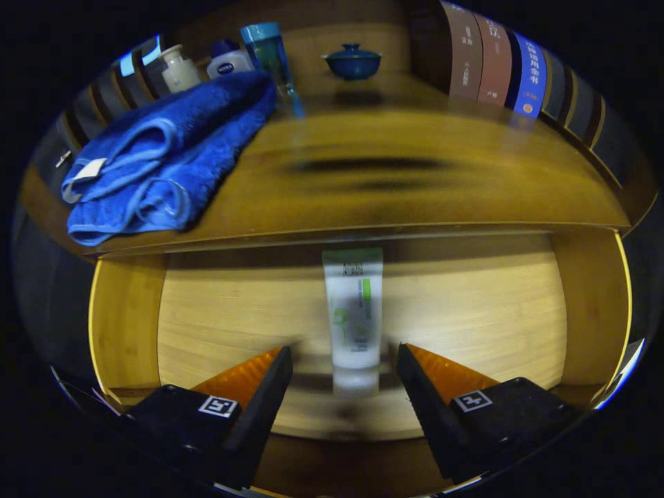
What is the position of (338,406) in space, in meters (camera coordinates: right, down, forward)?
(0.004, 0.164, 0.159)

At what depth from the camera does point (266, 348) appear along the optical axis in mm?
191

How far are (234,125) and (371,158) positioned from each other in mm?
97

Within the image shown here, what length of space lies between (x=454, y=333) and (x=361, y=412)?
121 mm

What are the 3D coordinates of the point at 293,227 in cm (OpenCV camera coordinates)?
(-1.6, -1.0, 9.3)

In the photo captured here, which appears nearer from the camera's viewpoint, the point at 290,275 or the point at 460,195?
the point at 460,195

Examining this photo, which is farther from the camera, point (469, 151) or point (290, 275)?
point (290, 275)

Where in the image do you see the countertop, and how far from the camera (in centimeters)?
(393, 187), 9.7 centimeters

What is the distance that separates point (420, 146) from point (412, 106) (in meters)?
0.073

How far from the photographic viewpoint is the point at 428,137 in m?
0.114

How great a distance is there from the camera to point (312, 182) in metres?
0.105

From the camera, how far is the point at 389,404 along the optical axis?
0.501 ft

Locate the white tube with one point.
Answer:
(353, 314)

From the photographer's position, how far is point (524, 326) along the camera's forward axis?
0.157 meters

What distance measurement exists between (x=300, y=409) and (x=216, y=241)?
0.622ft

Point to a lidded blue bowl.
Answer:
[353, 61]

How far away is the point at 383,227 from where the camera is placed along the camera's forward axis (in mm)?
88

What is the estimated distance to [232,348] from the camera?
0.195 meters

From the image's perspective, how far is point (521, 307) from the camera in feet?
0.543

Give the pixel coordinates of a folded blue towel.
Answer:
(162, 162)

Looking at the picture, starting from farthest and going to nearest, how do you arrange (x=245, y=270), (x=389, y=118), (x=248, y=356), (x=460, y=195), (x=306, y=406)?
(x=245, y=270)
(x=248, y=356)
(x=306, y=406)
(x=389, y=118)
(x=460, y=195)

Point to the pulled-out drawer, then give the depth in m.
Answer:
(226, 312), 0.211 m
